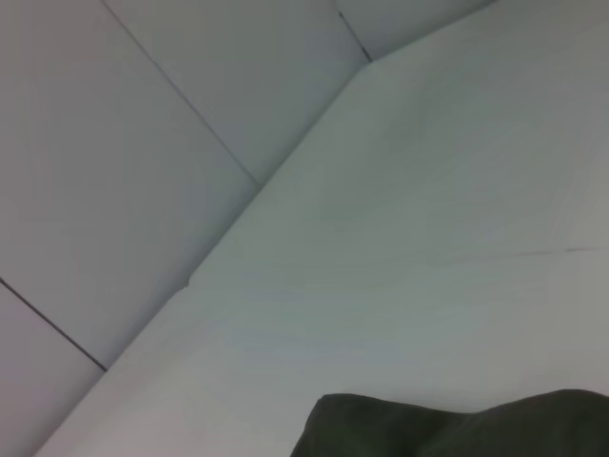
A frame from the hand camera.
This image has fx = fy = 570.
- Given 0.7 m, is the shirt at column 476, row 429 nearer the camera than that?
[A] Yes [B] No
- [A]
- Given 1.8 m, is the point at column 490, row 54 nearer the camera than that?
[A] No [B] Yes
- [B]
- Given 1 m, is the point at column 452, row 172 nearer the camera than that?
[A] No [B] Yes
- [B]
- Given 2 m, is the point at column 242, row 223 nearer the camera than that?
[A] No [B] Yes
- [B]
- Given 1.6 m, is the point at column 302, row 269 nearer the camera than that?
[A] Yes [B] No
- [A]
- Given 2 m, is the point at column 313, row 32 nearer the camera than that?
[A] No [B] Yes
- [B]
